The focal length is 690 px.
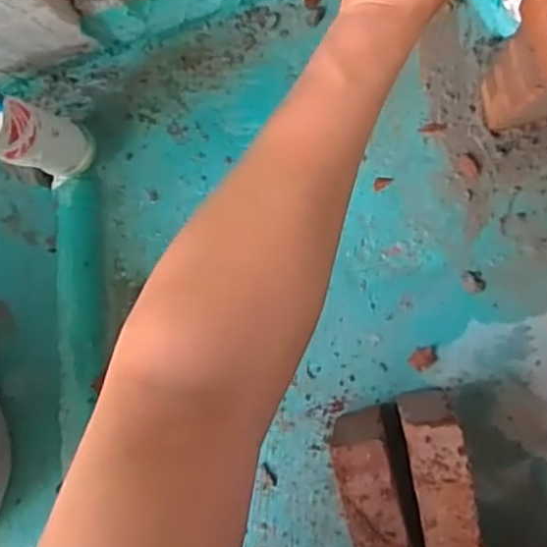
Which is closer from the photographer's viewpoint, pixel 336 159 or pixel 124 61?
pixel 336 159

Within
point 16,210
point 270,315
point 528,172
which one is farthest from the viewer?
point 16,210

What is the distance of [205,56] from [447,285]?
0.33 m

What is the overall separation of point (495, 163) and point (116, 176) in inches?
14.76

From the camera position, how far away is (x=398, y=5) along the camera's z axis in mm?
364

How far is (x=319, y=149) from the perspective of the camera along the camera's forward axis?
0.34 metres

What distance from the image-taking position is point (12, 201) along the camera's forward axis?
0.72 metres

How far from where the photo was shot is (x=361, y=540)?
58.0cm

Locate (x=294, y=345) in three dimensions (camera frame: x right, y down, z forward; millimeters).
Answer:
(11, 35, 353)

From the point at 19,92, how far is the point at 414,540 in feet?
1.84

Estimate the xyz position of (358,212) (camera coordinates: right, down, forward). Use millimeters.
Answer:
(83, -60, 664)

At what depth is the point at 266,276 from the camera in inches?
12.69

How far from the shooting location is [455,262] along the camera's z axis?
655mm

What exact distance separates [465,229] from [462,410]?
0.17 metres

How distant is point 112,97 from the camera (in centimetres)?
69.7

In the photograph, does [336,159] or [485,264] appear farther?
[485,264]

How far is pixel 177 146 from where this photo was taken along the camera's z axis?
2.268 ft

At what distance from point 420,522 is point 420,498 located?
2.0 cm

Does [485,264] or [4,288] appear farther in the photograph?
[4,288]

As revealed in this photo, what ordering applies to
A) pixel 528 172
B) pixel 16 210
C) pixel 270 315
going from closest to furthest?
pixel 270 315 < pixel 528 172 < pixel 16 210

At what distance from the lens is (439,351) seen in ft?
2.17

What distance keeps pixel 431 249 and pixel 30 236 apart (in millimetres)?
407

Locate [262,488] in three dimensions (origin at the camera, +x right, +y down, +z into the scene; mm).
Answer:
(-10, 206, 691)
